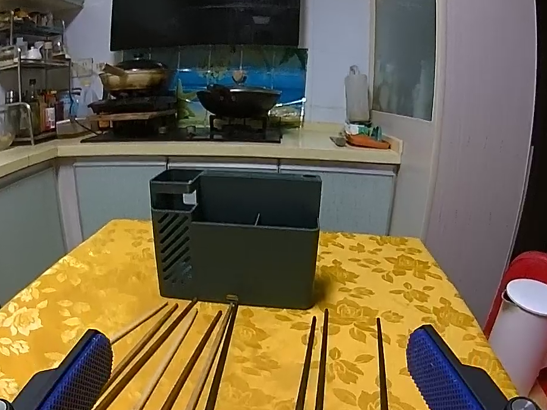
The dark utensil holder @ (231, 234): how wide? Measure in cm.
Around 20.4 cm, I'd say.

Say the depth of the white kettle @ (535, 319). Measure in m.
About 0.480 m from the camera.

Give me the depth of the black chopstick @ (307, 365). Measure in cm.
Roughly 36.6 cm from the viewpoint.

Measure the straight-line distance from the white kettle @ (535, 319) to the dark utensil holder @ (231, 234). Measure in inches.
Looks like 20.7 in.

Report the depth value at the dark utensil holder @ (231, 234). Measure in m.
I'd say 0.437 m.

